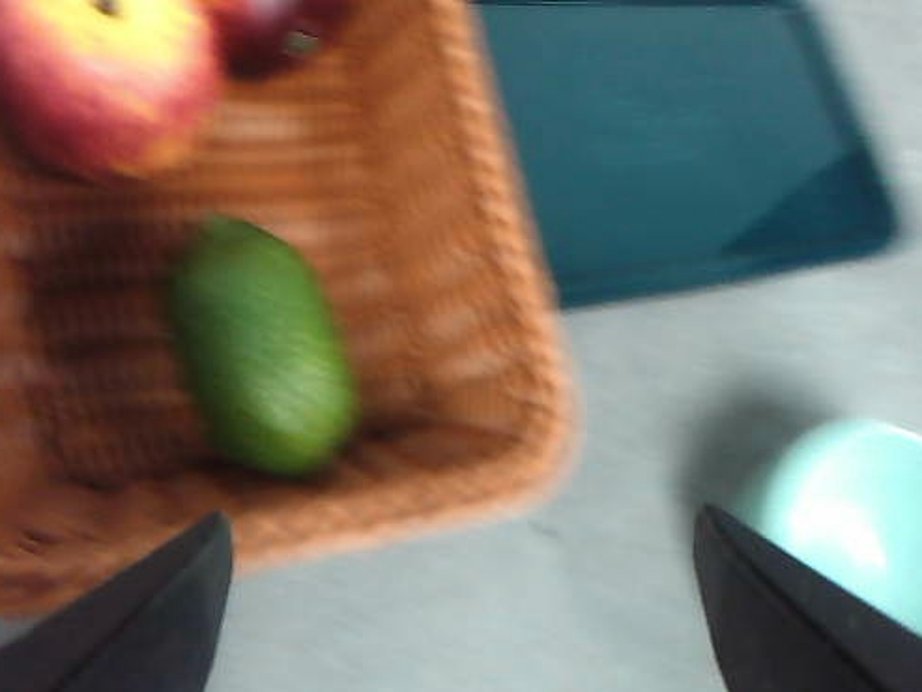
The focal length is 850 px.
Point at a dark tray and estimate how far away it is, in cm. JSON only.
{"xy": [668, 126], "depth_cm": 42.0}
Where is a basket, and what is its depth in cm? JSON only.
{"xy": [490, 238], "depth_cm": 29.8}
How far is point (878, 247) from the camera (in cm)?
44.3
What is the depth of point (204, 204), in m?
0.32
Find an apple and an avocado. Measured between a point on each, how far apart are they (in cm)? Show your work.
Apple: at (100, 53), depth ~ 24.8 cm
Avocado: at (260, 346), depth ~ 25.5 cm
Offset across the image ~ 9.6 cm
Depth offset = 25.5 - 24.8 = 0.7 cm
Total distance = sqrt(offset across the image**2 + depth offset**2) = sqrt(9.6**2 + 0.7**2) = 9.6 cm
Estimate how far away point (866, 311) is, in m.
0.43
